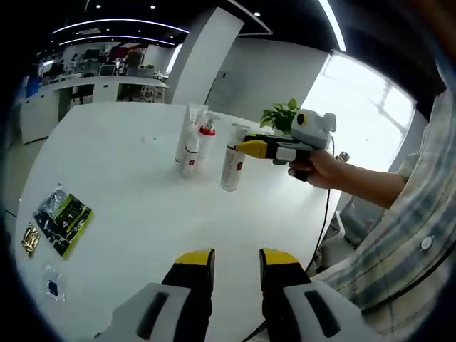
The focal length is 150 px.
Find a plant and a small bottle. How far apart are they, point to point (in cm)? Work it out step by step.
Plant: pixel (279, 117), depth ≈ 94.8 cm
Small bottle: pixel (235, 158), depth ≈ 25.0 cm
Gap in the image plane ≈ 50.4 cm
Depth gap = 94.8 − 25.0 = 69.8 cm
Straight-line distance = √(gap in the image plane² + depth gap²) = √(50.4² + 69.8²) = 86.1 cm
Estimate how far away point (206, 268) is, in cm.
8.2
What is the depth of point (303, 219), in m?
0.453
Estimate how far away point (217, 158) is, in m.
0.534
